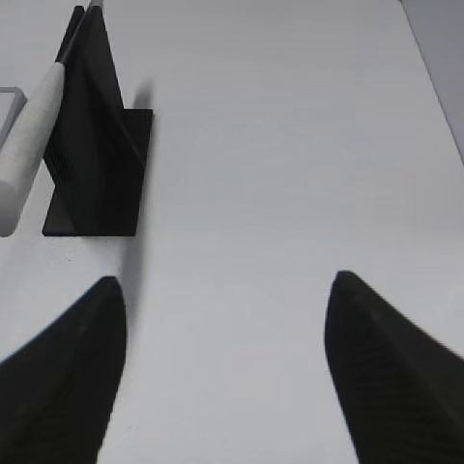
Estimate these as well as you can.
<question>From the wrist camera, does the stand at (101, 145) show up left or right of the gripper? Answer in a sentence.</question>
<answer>To bring the tool in line with the stand at (101, 145), nudge it left.</answer>
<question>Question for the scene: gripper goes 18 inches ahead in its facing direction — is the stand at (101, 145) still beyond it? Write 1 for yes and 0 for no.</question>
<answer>0</answer>
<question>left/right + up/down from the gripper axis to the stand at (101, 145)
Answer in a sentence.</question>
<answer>To line the gripper up with the stand at (101, 145) in its own frame, it should move 3.9 inches left and 1.5 inches down.</answer>
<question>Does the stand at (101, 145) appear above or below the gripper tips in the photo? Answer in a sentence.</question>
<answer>In the photo, the stand at (101, 145) is above the gripper tips.</answer>
